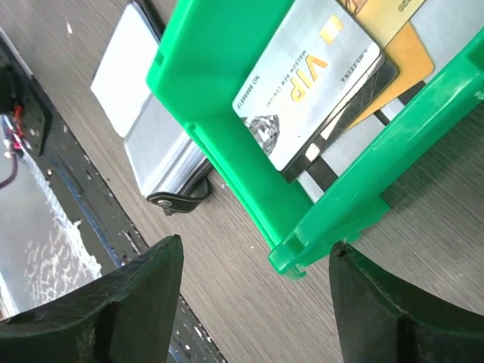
To line up with the gripper, the yellow card at pixel x=382, y=2 must be moved to the left in this image.
Left/right direction to push the green plastic tray at pixel x=228, y=15 to the silver card at pixel x=321, y=54: right.
